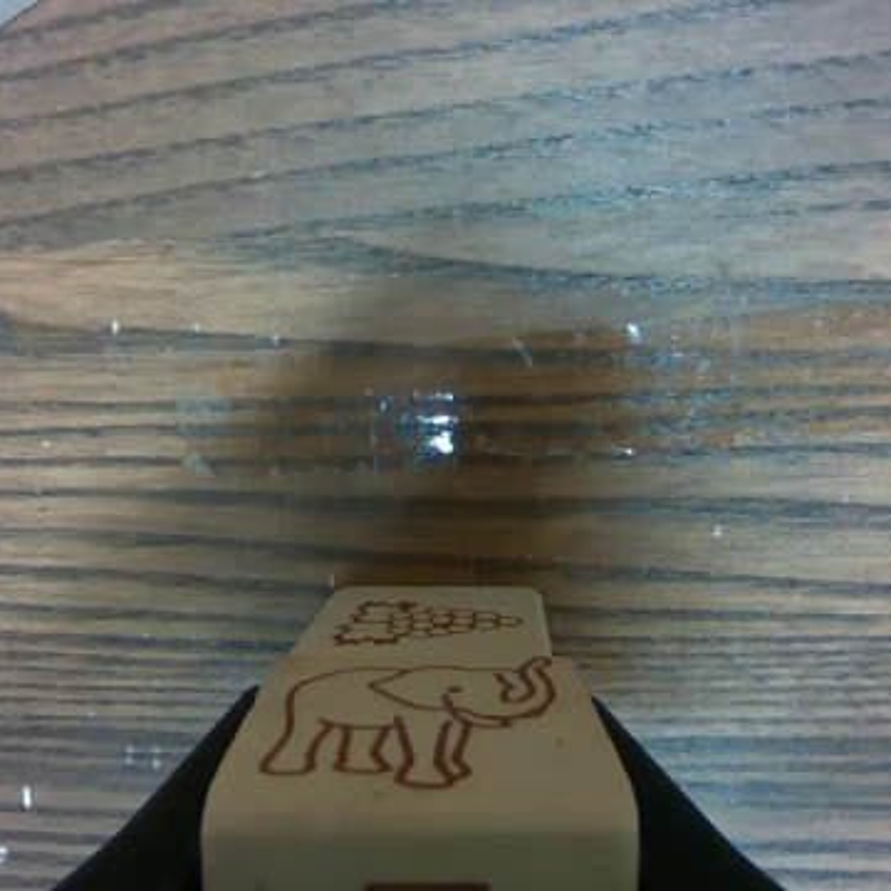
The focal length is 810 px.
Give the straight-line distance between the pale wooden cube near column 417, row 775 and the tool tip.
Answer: 3.4 cm, roughly.
